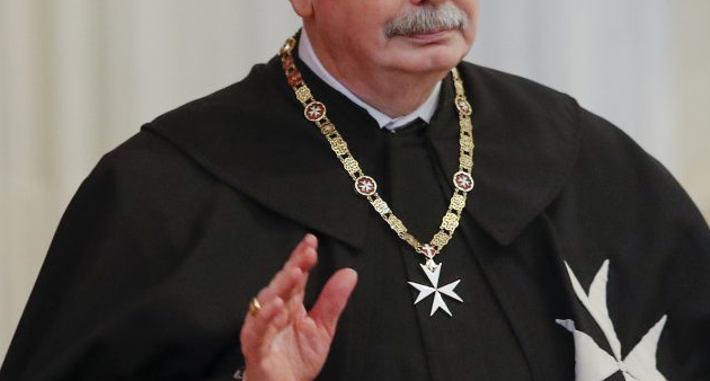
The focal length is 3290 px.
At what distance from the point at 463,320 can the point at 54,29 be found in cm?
375

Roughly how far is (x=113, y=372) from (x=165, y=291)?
0.62 feet

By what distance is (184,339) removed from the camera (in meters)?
6.37

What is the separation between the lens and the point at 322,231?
6.68 m

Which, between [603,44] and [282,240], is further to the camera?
[603,44]

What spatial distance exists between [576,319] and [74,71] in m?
3.74

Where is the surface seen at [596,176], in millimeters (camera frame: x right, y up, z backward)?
(539, 31, -7323)

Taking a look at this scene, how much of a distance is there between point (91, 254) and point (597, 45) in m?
4.63

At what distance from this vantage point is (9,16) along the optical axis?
33.0 ft

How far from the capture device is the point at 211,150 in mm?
6878

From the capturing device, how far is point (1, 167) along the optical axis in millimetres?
10043

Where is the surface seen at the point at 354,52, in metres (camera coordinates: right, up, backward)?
(0.00, 0.29, -6.86)

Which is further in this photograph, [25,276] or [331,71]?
[25,276]

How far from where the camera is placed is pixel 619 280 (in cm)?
713

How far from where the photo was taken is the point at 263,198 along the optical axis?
6.72 meters

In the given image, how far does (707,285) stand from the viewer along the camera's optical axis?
717 cm

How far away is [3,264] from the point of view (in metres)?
10.1

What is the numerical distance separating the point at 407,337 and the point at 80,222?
73 cm

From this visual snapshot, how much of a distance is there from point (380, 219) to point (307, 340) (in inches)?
36.8

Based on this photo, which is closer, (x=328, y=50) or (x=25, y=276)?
(x=328, y=50)

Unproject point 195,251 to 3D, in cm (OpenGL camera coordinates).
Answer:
(-32, -12, -656)
